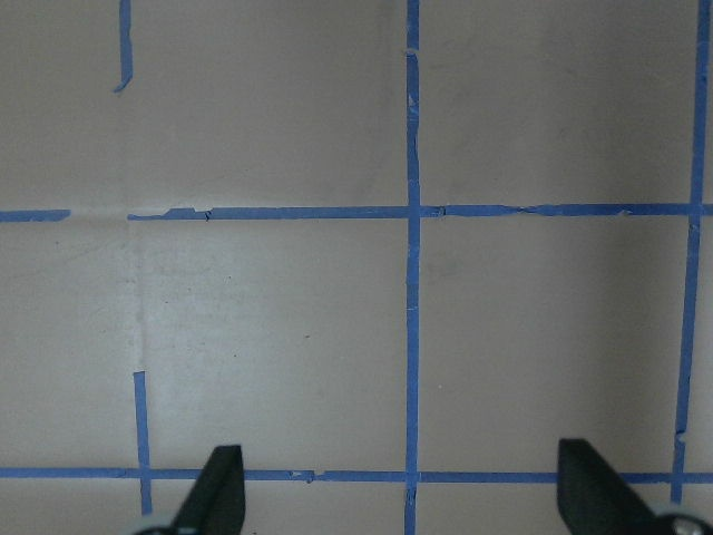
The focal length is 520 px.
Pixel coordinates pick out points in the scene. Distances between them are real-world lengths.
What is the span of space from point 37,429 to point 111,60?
1.122 ft

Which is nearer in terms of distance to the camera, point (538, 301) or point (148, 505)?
point (538, 301)

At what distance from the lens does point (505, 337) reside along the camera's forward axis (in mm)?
456

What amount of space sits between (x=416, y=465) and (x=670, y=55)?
0.413m

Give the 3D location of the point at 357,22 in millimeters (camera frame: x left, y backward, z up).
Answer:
(1, -431, 204)

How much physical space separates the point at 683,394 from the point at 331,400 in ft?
1.023

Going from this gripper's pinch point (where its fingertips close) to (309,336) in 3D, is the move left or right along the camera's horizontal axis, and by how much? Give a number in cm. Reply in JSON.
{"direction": "left", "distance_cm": 5.6}

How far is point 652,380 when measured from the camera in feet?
1.495

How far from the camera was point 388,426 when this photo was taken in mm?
469

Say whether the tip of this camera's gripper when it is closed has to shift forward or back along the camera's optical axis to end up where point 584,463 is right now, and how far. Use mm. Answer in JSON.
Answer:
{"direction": "back", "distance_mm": 32}

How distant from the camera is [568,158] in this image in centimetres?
43.7

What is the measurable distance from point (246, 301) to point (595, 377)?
12.42 inches

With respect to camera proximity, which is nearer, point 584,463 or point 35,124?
point 584,463

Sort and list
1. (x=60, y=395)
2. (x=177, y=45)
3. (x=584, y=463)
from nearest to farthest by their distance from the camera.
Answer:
(x=584, y=463) < (x=177, y=45) < (x=60, y=395)

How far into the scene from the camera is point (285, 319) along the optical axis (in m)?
0.461

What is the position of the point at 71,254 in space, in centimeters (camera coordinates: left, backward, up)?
(25.6, -46.1, 1.2)

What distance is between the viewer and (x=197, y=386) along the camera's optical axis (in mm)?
471

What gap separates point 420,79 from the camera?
43.4cm

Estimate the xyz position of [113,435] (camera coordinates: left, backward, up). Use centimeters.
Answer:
(22.7, -47.9, -15.5)

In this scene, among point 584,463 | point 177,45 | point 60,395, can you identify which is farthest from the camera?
point 60,395

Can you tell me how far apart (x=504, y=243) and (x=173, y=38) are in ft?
1.087

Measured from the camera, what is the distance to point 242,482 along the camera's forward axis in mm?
148

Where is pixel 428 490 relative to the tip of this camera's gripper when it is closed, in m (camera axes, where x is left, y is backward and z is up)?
(-0.052, -0.314, -0.147)

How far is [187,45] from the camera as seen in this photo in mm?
438

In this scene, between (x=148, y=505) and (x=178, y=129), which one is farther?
(x=148, y=505)

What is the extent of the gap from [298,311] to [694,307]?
0.345m

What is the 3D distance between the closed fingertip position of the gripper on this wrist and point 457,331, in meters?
0.306
